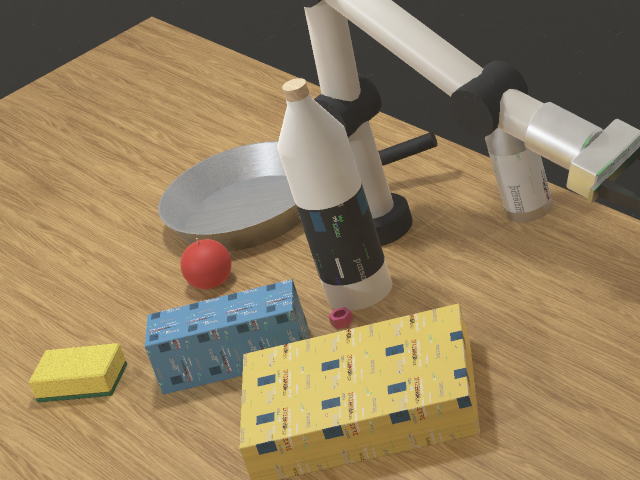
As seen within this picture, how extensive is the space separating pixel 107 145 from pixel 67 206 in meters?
0.17

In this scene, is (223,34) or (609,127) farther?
(223,34)

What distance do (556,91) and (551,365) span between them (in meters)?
2.06

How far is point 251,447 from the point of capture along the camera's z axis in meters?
2.67

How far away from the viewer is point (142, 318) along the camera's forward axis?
3.09 meters

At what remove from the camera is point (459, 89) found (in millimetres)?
2777

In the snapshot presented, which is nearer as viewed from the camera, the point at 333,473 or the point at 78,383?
the point at 333,473

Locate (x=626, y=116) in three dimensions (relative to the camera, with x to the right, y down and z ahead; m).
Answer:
(0.606, -0.244, 4.576)

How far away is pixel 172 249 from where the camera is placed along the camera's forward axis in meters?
3.23

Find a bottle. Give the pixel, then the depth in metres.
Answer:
(519,178), 2.995 metres

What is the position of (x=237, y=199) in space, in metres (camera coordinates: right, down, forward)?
(-0.117, -0.058, 3.288)

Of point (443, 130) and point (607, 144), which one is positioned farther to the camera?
point (443, 130)

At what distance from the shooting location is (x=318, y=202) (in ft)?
9.45

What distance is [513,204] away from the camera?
3020 mm

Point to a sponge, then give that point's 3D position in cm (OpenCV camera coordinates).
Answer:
(78,373), at (-30.8, 17.0, 294.8)

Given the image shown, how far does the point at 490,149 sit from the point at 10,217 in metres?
0.82

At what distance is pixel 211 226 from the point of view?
3.24 metres

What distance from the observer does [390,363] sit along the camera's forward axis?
2.73 metres

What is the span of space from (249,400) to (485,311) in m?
0.33
